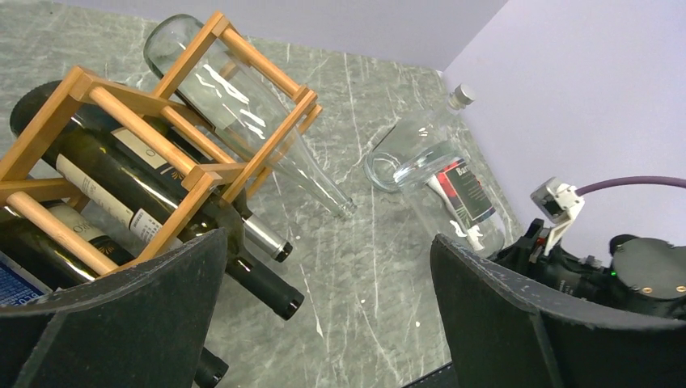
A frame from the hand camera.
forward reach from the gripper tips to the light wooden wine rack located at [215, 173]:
105 mm
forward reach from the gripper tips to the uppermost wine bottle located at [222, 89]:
253 mm
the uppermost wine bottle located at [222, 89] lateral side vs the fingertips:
Left
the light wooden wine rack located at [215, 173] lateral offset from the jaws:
Left 94 mm
